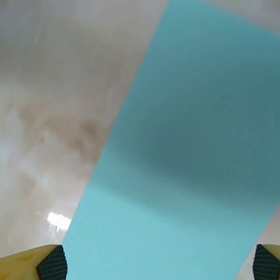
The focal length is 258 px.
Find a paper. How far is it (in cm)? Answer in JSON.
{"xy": [211, 163], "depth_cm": 13.4}
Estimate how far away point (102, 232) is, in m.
0.146
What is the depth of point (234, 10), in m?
0.123
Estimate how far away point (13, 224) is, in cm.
15.2
